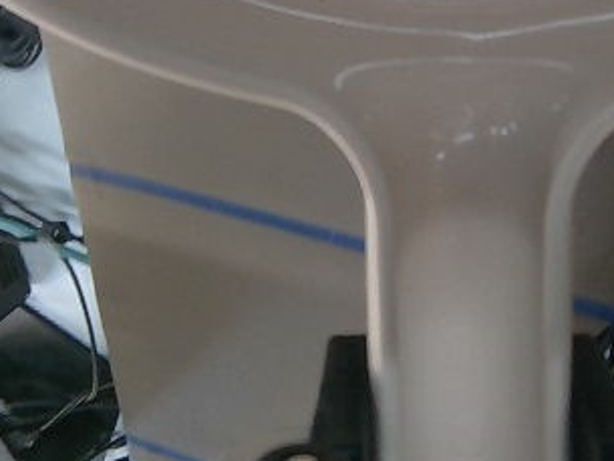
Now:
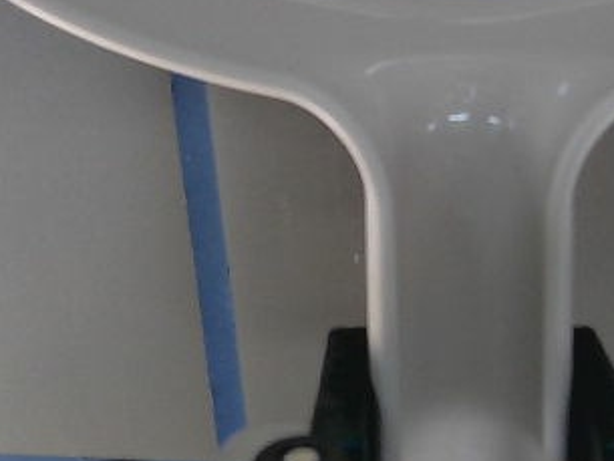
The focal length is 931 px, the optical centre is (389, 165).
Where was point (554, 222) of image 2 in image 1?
moved
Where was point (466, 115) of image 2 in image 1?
moved
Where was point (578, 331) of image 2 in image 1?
on the gripper
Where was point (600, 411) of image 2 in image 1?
on the gripper
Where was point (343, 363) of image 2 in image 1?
on the gripper
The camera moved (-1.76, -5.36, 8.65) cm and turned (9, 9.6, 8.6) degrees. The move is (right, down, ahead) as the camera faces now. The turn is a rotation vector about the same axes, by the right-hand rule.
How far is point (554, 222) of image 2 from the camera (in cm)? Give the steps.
Match in image 1: it moved, so can't triangulate
Depth ≈ 13.6 cm
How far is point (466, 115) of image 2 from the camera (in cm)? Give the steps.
Match in image 1: it moved, so can't triangulate
Depth ≈ 13.7 cm
